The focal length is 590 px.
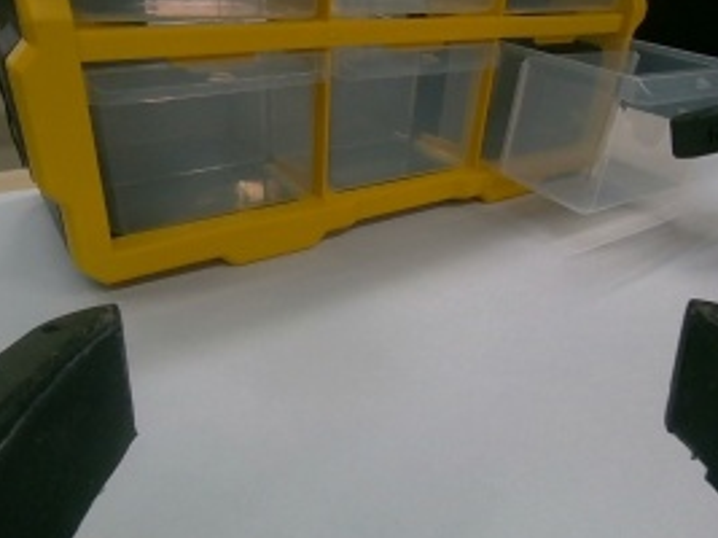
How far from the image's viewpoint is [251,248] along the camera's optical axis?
1.029 ft

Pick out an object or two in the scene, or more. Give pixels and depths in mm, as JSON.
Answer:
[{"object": "cabinet", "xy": [60, 138], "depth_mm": 236}]

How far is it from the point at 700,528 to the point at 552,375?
8.0 cm

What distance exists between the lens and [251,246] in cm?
31.3

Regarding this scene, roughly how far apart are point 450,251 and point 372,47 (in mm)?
122

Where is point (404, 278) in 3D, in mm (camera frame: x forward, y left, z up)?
(317, -24, -5)

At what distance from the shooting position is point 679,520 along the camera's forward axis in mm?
193

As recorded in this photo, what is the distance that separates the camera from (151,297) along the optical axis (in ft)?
0.933

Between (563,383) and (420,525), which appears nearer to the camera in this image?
(420,525)

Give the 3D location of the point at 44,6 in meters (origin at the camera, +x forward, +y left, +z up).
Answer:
(0.215, 0.117, 0.097)

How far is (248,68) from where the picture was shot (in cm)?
27.3

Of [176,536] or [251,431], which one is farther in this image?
[251,431]

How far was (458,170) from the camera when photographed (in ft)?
1.289

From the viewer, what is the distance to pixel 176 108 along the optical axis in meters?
0.274

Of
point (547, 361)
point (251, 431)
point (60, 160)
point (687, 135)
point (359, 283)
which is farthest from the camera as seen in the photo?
point (687, 135)

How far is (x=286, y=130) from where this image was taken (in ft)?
1.019

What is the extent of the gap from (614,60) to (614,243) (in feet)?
0.461

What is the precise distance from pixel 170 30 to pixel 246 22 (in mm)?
38
